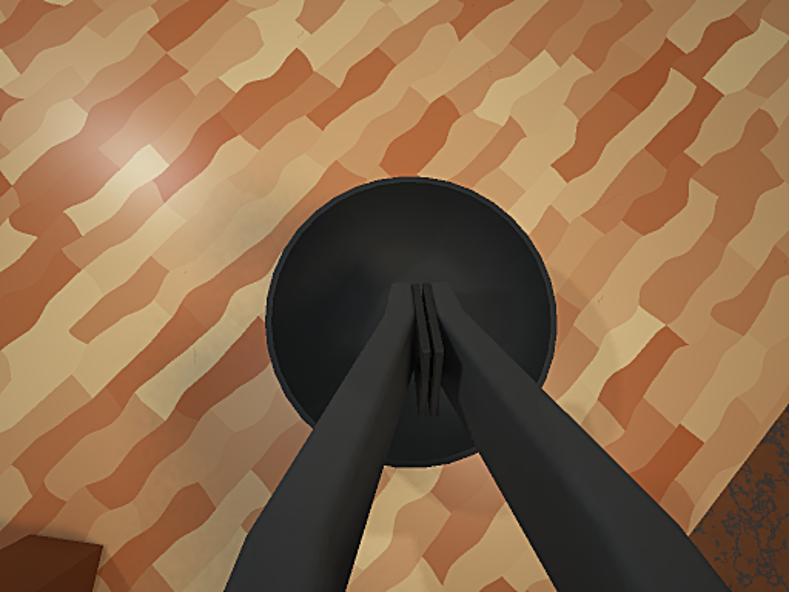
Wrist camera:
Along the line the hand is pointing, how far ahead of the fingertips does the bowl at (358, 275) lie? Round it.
9 centimetres
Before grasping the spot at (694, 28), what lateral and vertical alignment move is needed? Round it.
Right 20 centimetres and up 10 centimetres
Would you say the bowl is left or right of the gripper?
Left
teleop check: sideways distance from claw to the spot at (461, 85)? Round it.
Right 4 centimetres
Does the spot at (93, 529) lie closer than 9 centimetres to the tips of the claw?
Nope
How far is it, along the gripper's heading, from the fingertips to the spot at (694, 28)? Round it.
20 centimetres
